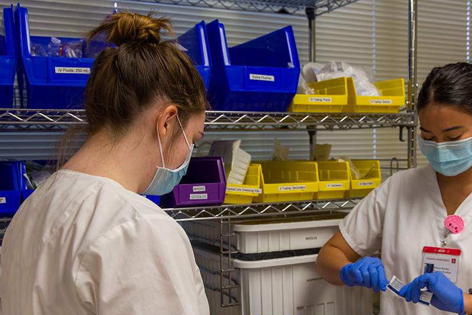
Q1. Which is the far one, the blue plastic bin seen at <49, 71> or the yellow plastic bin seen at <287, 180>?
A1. yellow plastic bin

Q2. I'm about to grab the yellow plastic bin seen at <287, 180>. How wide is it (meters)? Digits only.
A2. 0.15

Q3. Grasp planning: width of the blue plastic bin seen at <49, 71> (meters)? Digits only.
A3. 0.17

